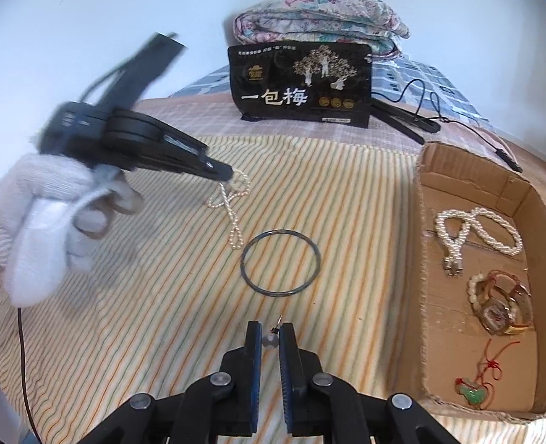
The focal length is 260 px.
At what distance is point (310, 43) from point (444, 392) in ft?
1.474

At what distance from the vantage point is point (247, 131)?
411 mm

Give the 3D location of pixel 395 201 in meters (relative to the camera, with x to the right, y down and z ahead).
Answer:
(0.135, -0.027, 0.266)

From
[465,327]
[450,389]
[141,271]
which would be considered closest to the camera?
[450,389]

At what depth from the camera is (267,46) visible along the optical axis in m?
0.352

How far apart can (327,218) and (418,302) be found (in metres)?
0.136

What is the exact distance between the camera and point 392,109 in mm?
423

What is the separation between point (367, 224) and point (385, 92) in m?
0.557

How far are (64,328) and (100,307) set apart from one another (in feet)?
0.187

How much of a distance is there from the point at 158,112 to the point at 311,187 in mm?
492

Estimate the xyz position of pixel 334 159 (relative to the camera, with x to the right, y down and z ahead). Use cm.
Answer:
(8.0, -8.4, 32.8)

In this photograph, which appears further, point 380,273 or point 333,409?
point 380,273

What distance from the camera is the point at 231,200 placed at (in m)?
0.288

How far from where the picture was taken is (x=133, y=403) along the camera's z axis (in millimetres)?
53

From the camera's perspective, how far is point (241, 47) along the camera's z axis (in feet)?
1.185

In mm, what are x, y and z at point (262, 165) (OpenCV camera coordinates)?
(-13, -73, 331)

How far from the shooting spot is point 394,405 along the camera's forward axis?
0.055 metres

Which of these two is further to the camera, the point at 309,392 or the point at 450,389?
the point at 450,389

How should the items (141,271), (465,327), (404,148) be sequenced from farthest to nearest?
(404,148) > (141,271) > (465,327)

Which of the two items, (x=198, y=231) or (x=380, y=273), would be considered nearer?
(x=380, y=273)

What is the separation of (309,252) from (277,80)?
30.9 cm

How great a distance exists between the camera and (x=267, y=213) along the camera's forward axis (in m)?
0.268

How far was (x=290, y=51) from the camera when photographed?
35.0 cm
